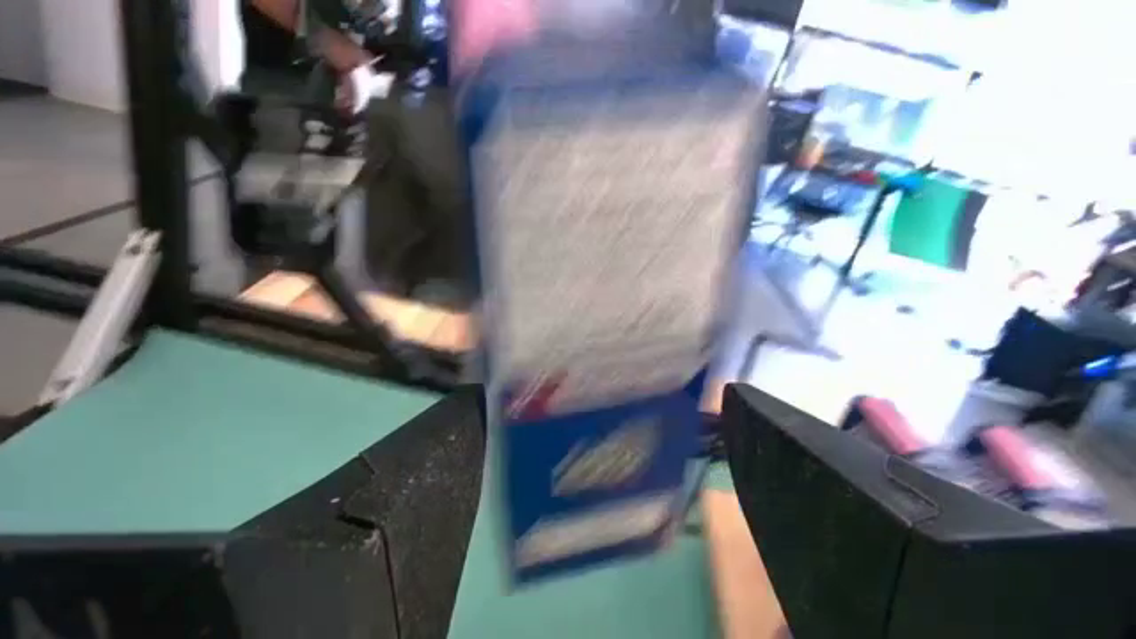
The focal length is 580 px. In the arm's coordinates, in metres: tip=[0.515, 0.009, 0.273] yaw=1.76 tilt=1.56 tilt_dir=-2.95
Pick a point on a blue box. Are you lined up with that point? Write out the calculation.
Blue box: at (604, 300)
Spot straight below the gripper: (621, 412)
Offset right in the image ≈ -0.011 m
Offset up in the image ≈ -0.007 m, after correcting for the viewing angle (in raw pixels, the point is above the landing spot)
Image right, in the arm's axes = (cos(yaw), sin(yaw)) = (cos(1.76), sin(1.76)) = (-0.188, 0.982)
Image up, in the arm's axes = (-sin(yaw), cos(yaw)) = (-0.982, -0.188)
Move = offset right * image right + offset up * image up = -0.011 * (-0.188, 0.982) + (-0.007) * (-0.982, -0.188) = (0.009, -0.009) m
New position = tip + move = (0.515, 0.009) + (0.009, -0.009) = (0.524, 0.000) m
Length of the move = sqrt(0.009^2 + (-0.009)^2) = 0.013 m
Lined up (within 0.02 m)? 0.013 < 0.02, so yes
